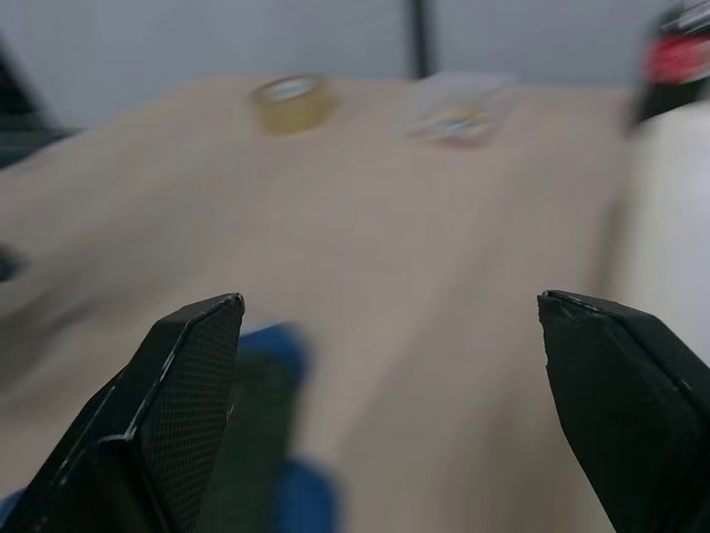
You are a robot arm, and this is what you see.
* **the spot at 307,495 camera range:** 0.211m.
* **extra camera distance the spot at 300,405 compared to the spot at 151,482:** 0.194m.
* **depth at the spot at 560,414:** 0.089m.
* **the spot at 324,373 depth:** 0.273m.
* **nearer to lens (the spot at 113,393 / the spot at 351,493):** The spot at 113,393.
